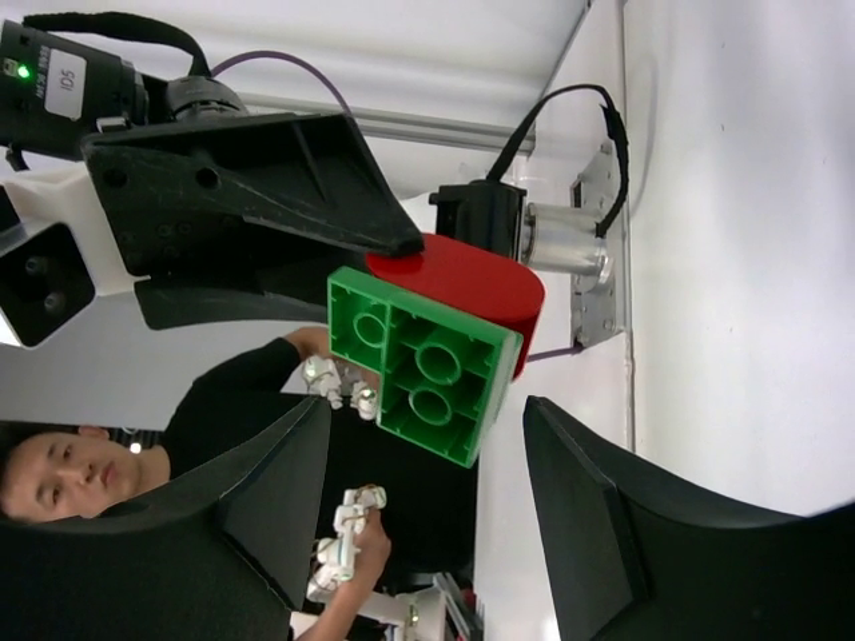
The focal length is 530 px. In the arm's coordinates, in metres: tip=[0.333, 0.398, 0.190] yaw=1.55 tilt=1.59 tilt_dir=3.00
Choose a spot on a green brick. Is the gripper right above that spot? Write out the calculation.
Green brick: pixel (444, 361)
Spot straight below the gripper: (427, 403)
Error right in the picture ≈ 0.011 m
Error up in the picture ≈ 0.006 m
Picture right, in the arm's axes = (cos(yaw), sin(yaw)) = (cos(1.55), sin(1.55)) = (0.021, 1.000)
Picture up, in the arm's axes = (-sin(yaw), cos(yaw)) = (-1.000, 0.021)
Move = error right · picture right + error up · picture up = 0.011 · (0.021, 1.000) + 0.006 · (-1.000, 0.021) = (-0.006, 0.011) m
New position = tip + move = (0.333, 0.398) + (-0.006, 0.011) = (0.327, 0.409) m
Distance to move = √((-0.006)² + 0.011²) = 0.013 m
Lined up (within 0.02 m)? 0.013 < 0.02, so yes
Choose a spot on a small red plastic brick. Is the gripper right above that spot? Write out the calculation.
Small red plastic brick: pixel (488, 286)
Spot straight below the gripper: (427, 403)
Error right in the picture ≈ 0.014 m
Error up in the picture ≈ 0.038 m
Picture right, in the arm's axes = (cos(yaw), sin(yaw)) = (cos(1.55), sin(1.55)) = (0.021, 1.000)
Picture up, in the arm's axes = (-sin(yaw), cos(yaw)) = (-1.000, 0.021)
Move = error right · picture right + error up · picture up = 0.014 · (0.021, 1.000) + 0.038 · (-1.000, 0.021) = (-0.038, 0.015) m
New position = tip + move = (0.333, 0.398) + (-0.038, 0.015) = (0.295, 0.413) m
Distance to move = √((-0.038)² + 0.015²) = 0.041 m
Lined up (within 0.02 m)? 0.041 ≥ 0.02, so no
